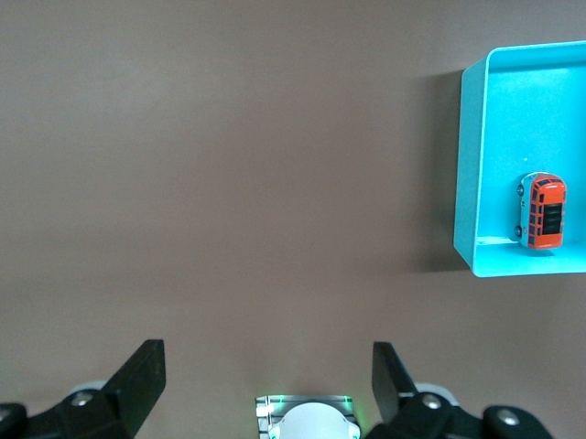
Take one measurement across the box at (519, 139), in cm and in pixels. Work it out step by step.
Actual size ≈ 32.4 cm
Edge pixels: (519, 47), (519, 274)
Size in pixels = 274 - 47 = 227 px
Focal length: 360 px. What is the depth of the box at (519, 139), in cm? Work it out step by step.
Depth = focal length × actual size / size in pixels = 360 × 32.4 / 227 = 51.4 cm
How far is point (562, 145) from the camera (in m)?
0.58
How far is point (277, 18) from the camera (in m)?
0.55
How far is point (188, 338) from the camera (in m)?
0.69
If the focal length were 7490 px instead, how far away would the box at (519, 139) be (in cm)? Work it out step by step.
Depth = focal length × actual size / size in pixels = 7490 × 32.4 / 227 = 1069.1 cm
